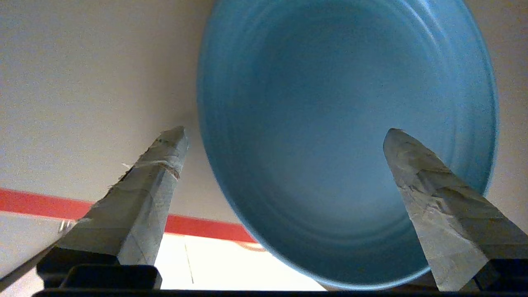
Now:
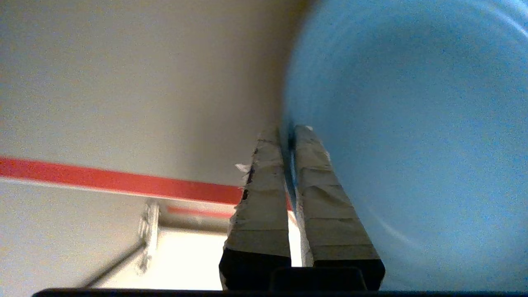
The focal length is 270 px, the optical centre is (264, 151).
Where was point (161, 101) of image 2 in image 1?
[96, 122]
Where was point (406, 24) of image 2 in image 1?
[345, 75]
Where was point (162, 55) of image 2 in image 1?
[102, 74]
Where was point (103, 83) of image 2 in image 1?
[28, 95]
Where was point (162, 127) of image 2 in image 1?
[95, 149]
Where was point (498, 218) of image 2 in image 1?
hidden
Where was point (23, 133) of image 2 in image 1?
out of view
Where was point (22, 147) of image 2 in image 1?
out of view
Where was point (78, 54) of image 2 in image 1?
out of view
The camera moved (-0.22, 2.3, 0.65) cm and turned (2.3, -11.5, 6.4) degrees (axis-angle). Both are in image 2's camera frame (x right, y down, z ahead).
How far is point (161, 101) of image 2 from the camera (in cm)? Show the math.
In image 1: (96, 122)
Lens distortion: small
Corrected for the turn = (96, 122) rotated by (-2.3, 11.5, -6.4) degrees = (162, 149)
Parallax in y = 149 − 101 = 48 px
Pixels from centre = 149 − 151 = -2 px
Depth = (focal length × move down − pixels from centre × move ahead) / parallax = (270 × 2.3 − (-2) × 0.65) / 48 = (621 − (-1.3)) / 48 = 622.3 / 48 = 13.0 cm
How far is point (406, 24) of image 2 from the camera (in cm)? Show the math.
In image 1: (345, 75)
Lens distortion: small
Corrected for the turn = (345, 75) rotated by (-2.3, 11.5, -6.4) degrees = (398, 69)
Parallax in y = 69 − 24 = 45 px
Pixels from centre = 69 − 151 = -82 px
Depth = (focal length × move down − pixels from centre × move ahead) / parallax = (270 × 2.3 − (-82) × 0.65) / 45 = (621 − (-53.3)) / 45 = 674.3 / 45 = 15.0 cm
